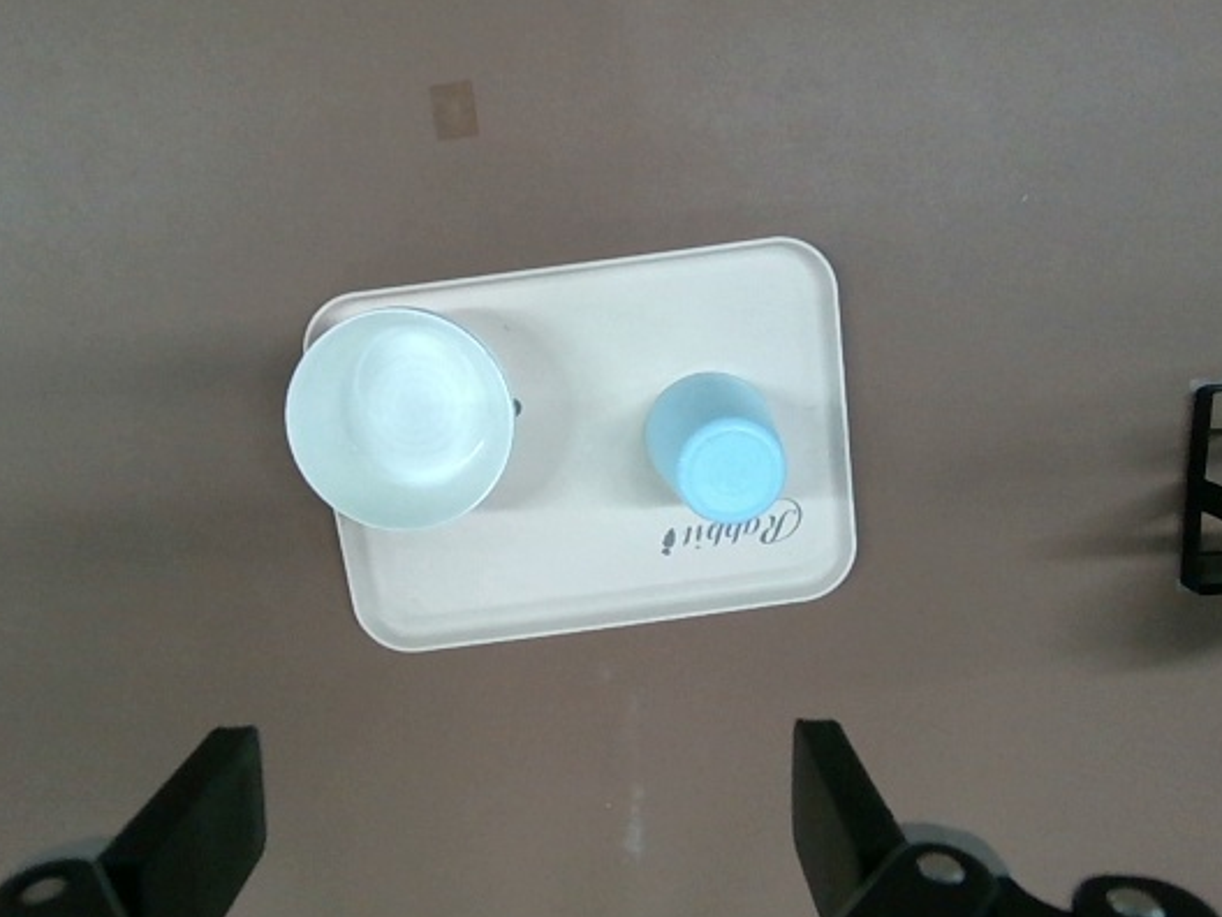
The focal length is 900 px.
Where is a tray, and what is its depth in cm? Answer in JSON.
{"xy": [584, 540], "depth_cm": 55.0}
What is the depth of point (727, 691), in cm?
57.2
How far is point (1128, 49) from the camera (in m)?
0.50
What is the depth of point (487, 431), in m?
0.51
